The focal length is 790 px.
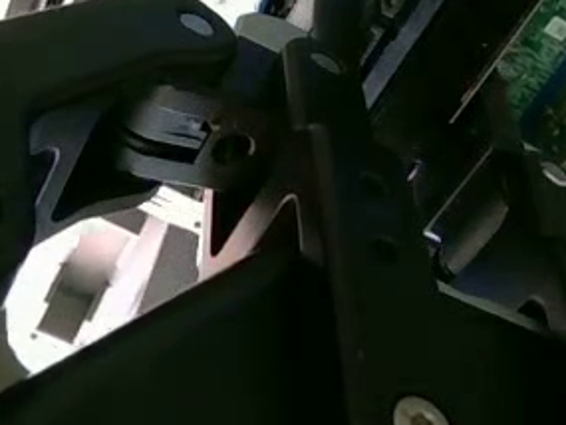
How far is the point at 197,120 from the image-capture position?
106mm

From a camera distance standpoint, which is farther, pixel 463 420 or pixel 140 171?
pixel 140 171

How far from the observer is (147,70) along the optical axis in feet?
0.322

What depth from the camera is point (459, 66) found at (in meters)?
0.132

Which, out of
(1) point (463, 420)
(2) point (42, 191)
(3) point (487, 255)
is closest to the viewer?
(1) point (463, 420)

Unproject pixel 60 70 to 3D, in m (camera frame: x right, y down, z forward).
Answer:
(-0.025, -0.016, 0.090)

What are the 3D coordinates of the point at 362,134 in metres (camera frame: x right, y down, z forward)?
(0.010, -0.010, 0.098)

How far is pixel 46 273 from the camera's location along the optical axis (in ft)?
2.009

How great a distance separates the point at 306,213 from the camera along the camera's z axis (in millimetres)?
88

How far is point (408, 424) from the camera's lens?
0.067m

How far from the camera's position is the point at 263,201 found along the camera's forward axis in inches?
4.04

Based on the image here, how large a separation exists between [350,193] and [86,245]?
0.525 metres

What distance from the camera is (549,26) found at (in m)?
0.437

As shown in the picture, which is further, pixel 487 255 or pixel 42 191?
pixel 487 255

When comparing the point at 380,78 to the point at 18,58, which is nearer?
the point at 18,58

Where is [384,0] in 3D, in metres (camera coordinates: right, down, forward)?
(0.018, -0.037, 0.133)

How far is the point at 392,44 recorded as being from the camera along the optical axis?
0.133m

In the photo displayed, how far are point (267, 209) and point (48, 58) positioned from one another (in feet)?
0.105

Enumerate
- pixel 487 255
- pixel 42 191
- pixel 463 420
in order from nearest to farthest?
pixel 463 420 < pixel 42 191 < pixel 487 255

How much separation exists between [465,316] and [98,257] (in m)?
0.530

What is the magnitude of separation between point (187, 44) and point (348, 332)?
0.049m

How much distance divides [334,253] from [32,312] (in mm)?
603

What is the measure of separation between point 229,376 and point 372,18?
80 millimetres
